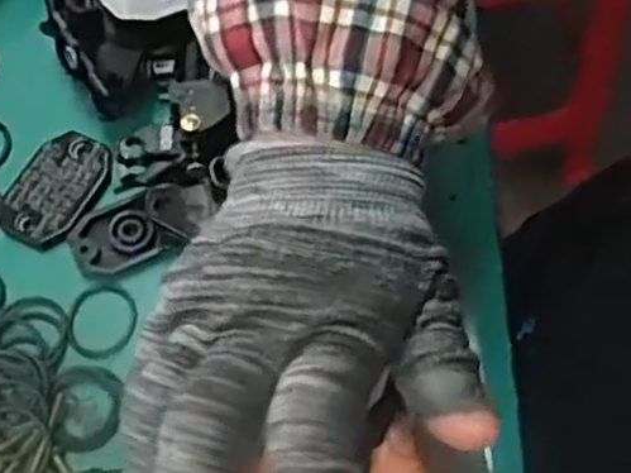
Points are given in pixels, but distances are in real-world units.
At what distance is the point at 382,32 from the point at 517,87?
87.0 centimetres

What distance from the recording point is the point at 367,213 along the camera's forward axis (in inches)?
10.26

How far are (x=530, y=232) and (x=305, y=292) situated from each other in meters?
0.370

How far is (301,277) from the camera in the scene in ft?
0.792

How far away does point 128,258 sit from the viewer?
378mm

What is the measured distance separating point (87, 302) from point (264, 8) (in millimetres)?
166

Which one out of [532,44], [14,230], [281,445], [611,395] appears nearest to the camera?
[281,445]

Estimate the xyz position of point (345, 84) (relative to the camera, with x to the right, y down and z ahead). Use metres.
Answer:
(0.009, -0.046, 0.262)

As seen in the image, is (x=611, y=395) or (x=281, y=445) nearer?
(x=281, y=445)

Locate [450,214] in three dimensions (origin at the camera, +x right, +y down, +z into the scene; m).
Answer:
(0.063, -0.010, 0.401)

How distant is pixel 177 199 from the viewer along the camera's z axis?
1.173ft

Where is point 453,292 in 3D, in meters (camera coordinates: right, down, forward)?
(0.042, 0.017, 0.261)

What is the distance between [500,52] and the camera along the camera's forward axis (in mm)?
1048

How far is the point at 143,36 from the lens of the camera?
1.306 feet

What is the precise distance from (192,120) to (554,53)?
795 millimetres

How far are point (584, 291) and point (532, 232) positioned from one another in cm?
5.1

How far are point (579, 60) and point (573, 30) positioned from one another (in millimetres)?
53

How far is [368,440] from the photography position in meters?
0.274

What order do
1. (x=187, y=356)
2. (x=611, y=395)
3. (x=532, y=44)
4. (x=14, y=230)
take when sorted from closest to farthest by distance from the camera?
(x=187, y=356) < (x=14, y=230) < (x=611, y=395) < (x=532, y=44)

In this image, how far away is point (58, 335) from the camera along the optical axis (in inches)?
14.41

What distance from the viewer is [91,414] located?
35.4 centimetres

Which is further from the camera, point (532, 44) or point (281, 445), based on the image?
point (532, 44)

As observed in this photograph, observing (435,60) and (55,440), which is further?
(55,440)
